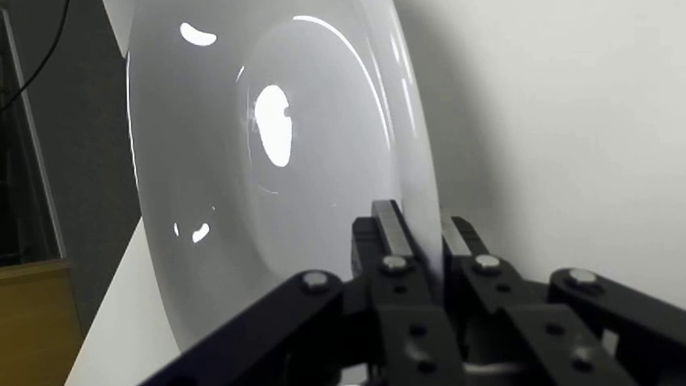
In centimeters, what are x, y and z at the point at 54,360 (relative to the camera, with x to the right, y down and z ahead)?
(-176.9, 102.9, 331.2)

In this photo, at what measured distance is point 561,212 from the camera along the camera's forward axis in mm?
182

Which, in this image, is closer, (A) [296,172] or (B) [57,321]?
(A) [296,172]

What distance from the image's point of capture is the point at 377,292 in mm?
118

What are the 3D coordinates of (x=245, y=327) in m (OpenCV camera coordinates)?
(-0.019, 0.025, 0.105)

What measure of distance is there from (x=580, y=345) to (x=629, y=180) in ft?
0.295

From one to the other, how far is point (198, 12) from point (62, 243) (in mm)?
4033

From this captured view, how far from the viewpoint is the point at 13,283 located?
11.001 ft

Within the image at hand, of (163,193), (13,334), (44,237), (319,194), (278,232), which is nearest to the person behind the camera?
(319,194)

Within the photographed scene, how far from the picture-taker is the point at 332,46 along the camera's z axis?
0.228 meters

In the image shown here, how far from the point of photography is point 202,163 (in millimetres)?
299

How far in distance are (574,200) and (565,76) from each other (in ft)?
0.127

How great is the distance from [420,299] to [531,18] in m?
0.114

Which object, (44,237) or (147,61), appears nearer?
(147,61)

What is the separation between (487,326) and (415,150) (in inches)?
1.92

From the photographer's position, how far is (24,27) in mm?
4155

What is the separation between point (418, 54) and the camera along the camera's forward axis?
22.0cm

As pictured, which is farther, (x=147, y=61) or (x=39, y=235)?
(x=39, y=235)

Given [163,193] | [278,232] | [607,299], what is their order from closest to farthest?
[607,299] → [278,232] → [163,193]

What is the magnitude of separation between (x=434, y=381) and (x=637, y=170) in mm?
110

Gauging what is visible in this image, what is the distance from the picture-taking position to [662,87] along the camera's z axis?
0.157m

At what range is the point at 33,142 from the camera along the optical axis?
13.839 feet

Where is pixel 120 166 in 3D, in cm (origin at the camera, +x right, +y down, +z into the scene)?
(-113.2, -13.6, 273.6)
